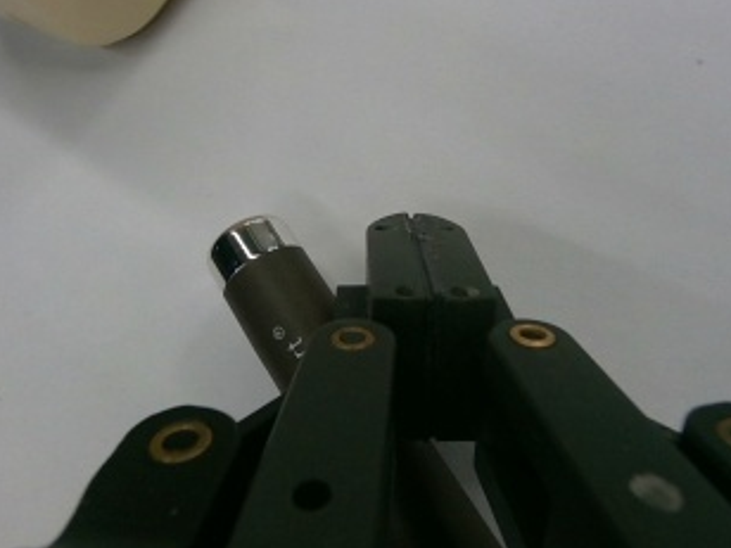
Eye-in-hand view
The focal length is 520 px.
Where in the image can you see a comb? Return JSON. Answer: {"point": null}
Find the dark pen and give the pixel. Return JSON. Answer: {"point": [269, 297]}
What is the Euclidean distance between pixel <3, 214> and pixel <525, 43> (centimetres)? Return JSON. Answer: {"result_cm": 15.0}
